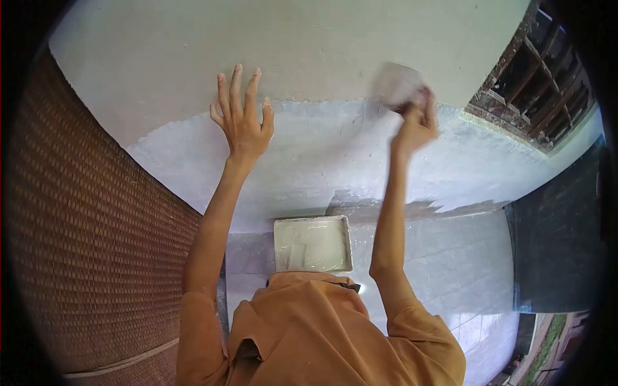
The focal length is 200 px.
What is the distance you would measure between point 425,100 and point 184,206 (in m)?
1.093

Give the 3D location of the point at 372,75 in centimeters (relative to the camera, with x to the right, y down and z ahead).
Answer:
(11.2, -21.4, 28.5)

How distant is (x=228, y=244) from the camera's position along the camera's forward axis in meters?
1.315

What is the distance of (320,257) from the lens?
908 mm

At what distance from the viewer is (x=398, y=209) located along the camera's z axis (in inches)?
13.17

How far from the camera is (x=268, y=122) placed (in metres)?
0.306

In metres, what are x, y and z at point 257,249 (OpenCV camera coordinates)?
(-0.368, 0.373, 1.368)

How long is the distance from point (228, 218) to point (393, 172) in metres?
0.297

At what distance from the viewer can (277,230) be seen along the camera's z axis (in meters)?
0.923

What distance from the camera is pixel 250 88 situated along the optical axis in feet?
0.830

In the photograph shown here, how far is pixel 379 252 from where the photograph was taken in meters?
0.367

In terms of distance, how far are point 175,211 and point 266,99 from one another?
32.78 inches

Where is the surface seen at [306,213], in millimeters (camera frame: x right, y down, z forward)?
(-10, 91, 1133)

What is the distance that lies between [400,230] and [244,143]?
320 millimetres

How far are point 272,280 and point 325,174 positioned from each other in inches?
14.76

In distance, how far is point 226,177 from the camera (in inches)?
12.39

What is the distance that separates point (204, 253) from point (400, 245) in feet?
1.134

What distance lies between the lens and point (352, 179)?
2.337 ft
